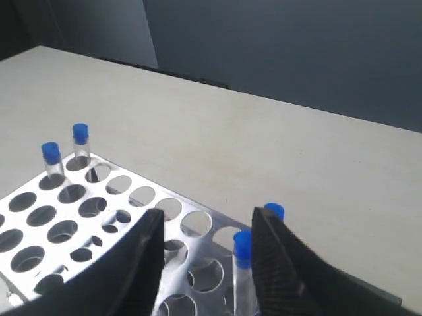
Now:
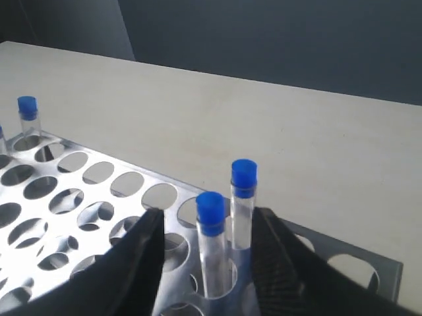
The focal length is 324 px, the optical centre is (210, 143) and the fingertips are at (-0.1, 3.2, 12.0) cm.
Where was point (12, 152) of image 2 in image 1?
[65, 171]
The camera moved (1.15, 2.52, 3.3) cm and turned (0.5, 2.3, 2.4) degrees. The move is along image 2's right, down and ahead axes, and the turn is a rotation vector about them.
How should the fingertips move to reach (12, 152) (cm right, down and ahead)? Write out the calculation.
Match in image 1: (65, 171)
Lens distortion: small
With the camera's turn undone = (65, 171) rotated by (-0.5, -2.3, -2.4) degrees = (50, 181)
Shift in x = 50 - 12 = 38 px
Pixels from centre = 50 - 210 = -160 px
Depth = (focal length * move right - pixels from centre * move ahead) / shift = (324 * 1.15 - (-160) * 3.3) / 38 = (372.6 - (-528)) / 38 = 900.6 / 38 = 23.7 cm
Right of the camera: about -14.2 cm
Down from the camera: about 0.6 cm
From the fingertips = (right, down, depth) - fingertips = (-14.2, 0.6, 23.7) - (-0.1, 3.2, 12.0) = (-14.1, -2.6, 11.7) cm
Between the fingers? no
